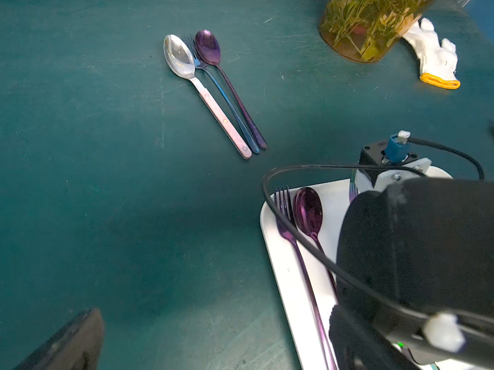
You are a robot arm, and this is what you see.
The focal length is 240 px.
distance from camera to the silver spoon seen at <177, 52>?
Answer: Roughly 336 millimeters
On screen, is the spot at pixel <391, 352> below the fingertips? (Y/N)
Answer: Y
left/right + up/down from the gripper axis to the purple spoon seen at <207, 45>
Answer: Left by 13 millimeters, up by 88 millimeters
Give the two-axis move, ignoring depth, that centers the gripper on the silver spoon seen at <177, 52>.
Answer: Left by 56 millimeters, up by 79 millimeters
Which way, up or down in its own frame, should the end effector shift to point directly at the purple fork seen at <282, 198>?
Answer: Down
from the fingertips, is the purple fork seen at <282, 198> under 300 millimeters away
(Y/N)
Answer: Y
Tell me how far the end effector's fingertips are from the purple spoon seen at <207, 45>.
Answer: Roughly 346 millimeters
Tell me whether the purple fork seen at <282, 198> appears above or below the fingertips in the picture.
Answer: Above
